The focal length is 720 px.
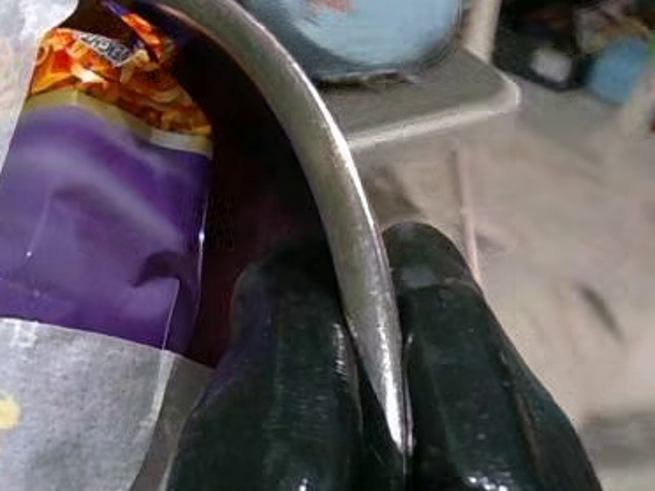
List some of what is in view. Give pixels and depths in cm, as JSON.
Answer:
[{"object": "metal bowl", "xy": [254, 65], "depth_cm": 10.0}]

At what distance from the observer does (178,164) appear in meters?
0.116

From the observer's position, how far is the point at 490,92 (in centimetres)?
88.6

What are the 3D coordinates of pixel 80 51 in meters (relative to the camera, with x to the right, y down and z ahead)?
(-0.040, -0.031, 0.112)

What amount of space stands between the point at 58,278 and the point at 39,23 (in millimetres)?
47

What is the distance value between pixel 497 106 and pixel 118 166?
0.814 meters

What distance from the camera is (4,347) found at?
0.320ft

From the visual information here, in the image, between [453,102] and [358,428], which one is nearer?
[358,428]

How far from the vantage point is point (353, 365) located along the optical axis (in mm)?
69

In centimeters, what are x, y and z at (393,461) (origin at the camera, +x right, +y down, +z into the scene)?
(0.6, 1.9, 6.5)

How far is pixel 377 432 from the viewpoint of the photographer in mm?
66

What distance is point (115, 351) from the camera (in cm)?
10.4

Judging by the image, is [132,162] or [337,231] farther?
[132,162]

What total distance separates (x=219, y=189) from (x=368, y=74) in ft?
2.462

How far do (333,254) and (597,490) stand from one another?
35 mm

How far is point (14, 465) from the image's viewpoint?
9.4 cm

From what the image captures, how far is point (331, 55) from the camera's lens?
821mm

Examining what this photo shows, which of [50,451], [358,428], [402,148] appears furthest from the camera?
[402,148]
